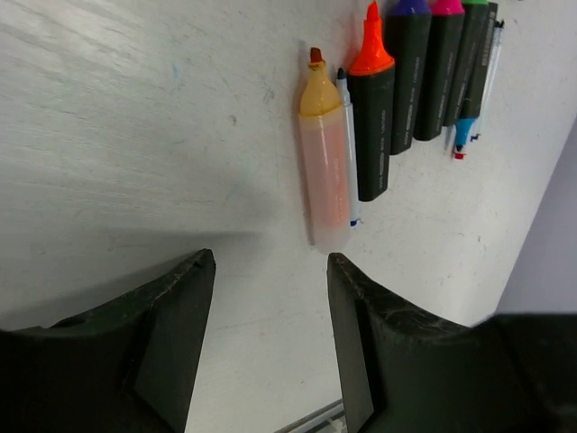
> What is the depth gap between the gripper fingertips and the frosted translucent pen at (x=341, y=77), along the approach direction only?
0.075 meters in the pointing direction.
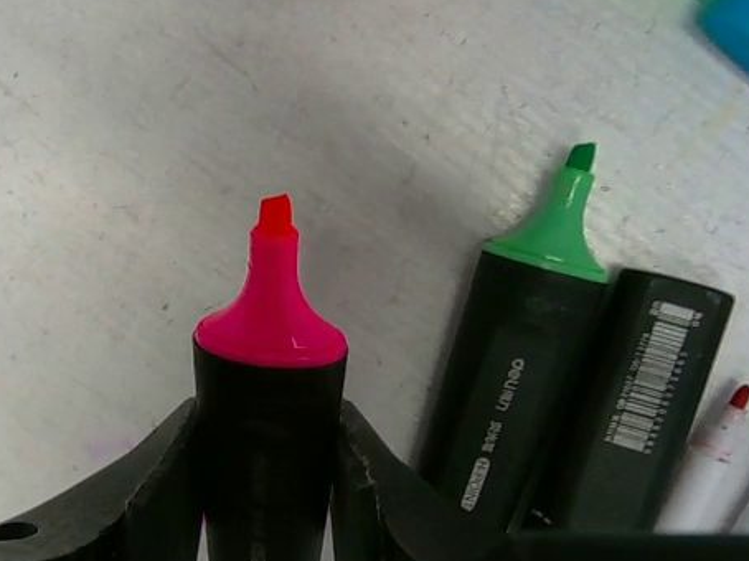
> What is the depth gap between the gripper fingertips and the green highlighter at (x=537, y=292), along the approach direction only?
0.014 meters in the pointing direction.
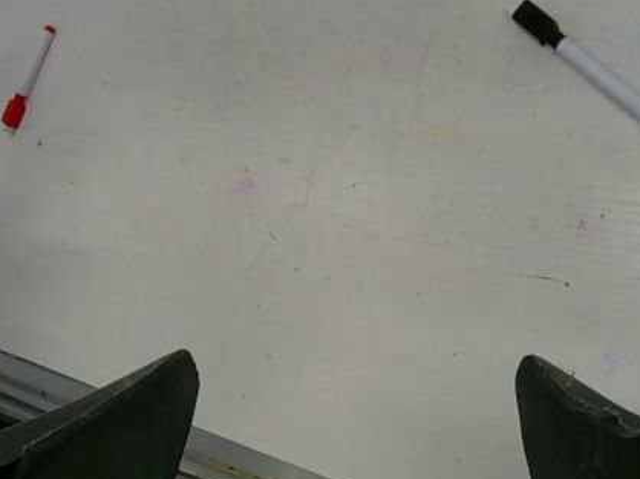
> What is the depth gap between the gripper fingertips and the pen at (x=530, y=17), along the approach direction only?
0.252 meters in the pointing direction.
